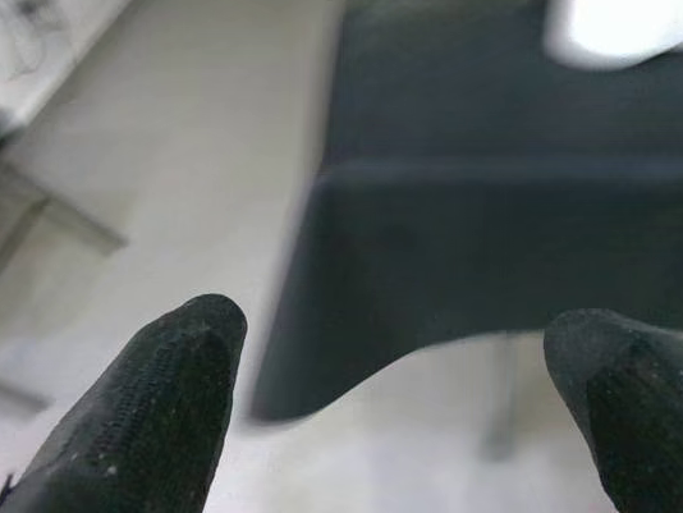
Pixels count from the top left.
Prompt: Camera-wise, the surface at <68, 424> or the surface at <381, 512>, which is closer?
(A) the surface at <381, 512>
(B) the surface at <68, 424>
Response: (B)

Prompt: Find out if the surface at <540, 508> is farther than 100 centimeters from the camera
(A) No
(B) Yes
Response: (A)

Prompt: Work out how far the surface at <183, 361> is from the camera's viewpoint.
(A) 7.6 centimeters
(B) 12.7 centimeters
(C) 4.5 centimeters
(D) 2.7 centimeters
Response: (A)

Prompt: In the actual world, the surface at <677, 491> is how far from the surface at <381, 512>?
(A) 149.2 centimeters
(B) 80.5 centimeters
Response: (B)

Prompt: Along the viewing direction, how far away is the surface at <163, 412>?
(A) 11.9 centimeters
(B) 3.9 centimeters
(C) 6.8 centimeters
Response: (C)

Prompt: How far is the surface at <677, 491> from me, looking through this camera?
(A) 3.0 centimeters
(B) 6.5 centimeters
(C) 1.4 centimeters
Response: (B)

